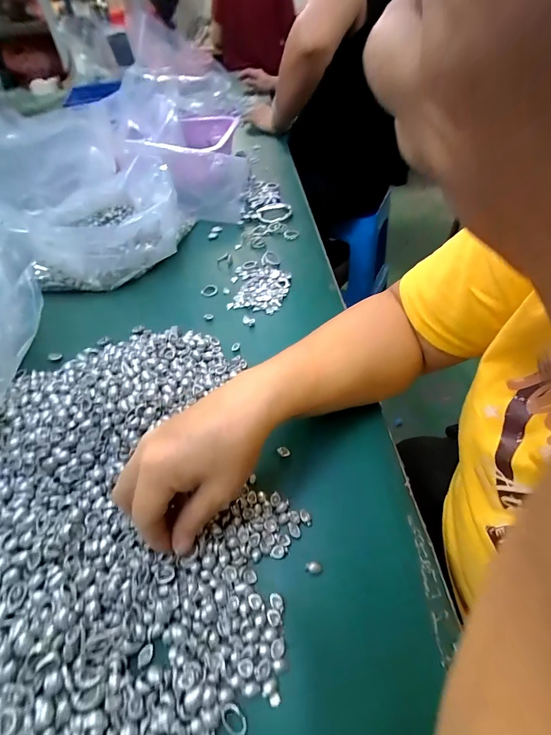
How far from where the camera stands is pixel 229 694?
0.190m

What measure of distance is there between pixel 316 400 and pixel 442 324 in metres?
0.120

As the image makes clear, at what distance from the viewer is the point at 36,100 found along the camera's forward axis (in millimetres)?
1176

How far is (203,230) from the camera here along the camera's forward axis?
1.768ft

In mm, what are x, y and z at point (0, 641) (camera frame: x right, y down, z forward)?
(-168, 168, 205)

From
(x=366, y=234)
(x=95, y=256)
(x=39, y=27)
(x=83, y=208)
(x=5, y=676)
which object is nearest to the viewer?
(x=5, y=676)

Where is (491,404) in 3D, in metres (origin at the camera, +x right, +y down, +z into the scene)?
(0.146, 0.025, 0.226)

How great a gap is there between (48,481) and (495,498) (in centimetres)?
33.9

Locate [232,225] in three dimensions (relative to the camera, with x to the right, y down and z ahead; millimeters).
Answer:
(-72, -235, 553)

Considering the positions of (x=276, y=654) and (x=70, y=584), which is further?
(x=70, y=584)

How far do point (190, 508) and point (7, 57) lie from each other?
2.406m

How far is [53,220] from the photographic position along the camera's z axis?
1.508 feet

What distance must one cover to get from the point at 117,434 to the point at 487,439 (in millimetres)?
290

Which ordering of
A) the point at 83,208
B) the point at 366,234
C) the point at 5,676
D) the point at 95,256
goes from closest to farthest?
the point at 5,676 → the point at 95,256 → the point at 83,208 → the point at 366,234

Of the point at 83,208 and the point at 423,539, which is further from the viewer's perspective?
the point at 83,208

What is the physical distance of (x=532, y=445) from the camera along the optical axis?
0.657 ft

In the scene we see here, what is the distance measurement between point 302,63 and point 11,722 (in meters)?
0.882

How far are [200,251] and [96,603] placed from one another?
1.462 ft

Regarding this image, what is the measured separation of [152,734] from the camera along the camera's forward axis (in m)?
0.179

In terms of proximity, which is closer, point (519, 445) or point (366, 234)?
point (519, 445)

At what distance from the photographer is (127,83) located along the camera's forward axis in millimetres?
550

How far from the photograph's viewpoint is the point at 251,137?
2.565 feet

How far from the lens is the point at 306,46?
591mm
